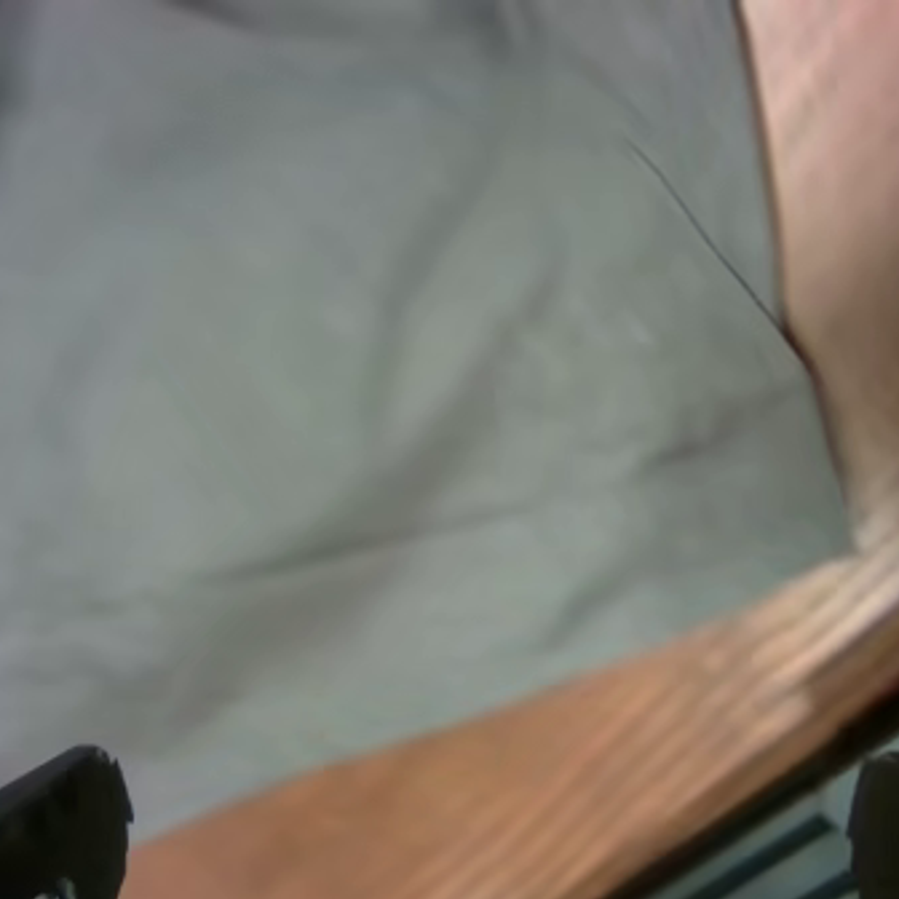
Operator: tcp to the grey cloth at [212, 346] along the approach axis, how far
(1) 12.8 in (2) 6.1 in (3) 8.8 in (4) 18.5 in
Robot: 3
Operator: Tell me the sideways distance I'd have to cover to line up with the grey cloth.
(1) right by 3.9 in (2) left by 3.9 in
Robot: 2
